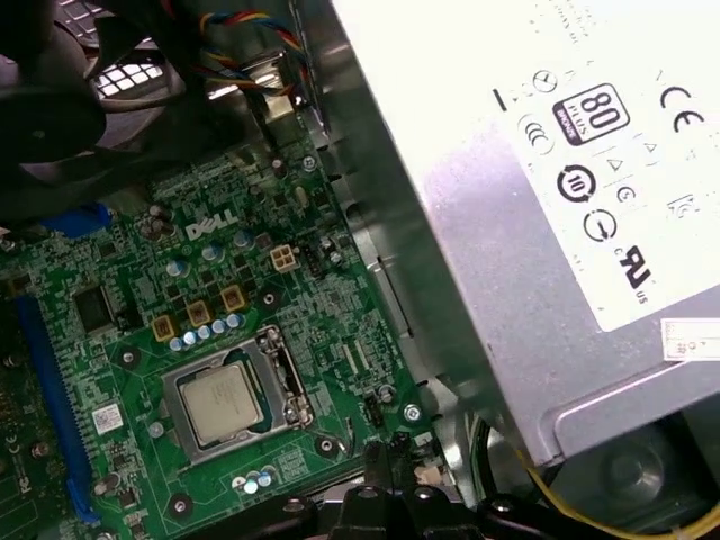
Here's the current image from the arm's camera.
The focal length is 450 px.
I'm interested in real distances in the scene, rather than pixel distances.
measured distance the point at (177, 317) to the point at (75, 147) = 9.8 centimeters
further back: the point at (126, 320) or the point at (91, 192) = the point at (126, 320)
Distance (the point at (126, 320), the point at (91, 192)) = 6.9 centimeters
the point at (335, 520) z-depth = 10.1 centimeters
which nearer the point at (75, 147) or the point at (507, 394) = the point at (507, 394)
